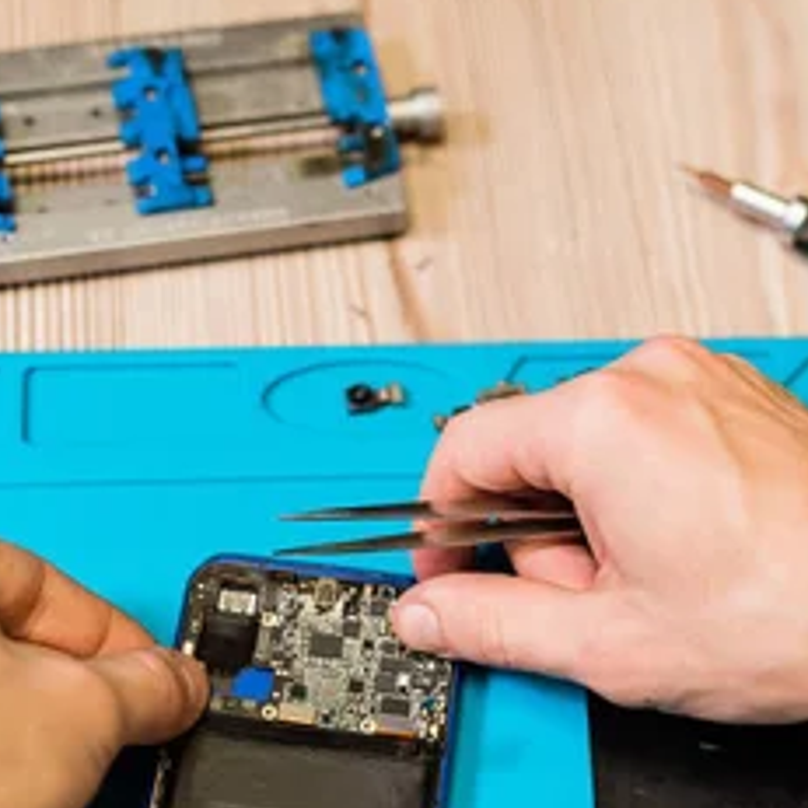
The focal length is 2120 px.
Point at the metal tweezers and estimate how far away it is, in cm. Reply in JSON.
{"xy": [442, 522], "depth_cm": 52.1}
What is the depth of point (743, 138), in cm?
61.6
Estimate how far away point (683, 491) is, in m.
0.481
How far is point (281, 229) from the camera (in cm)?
57.4
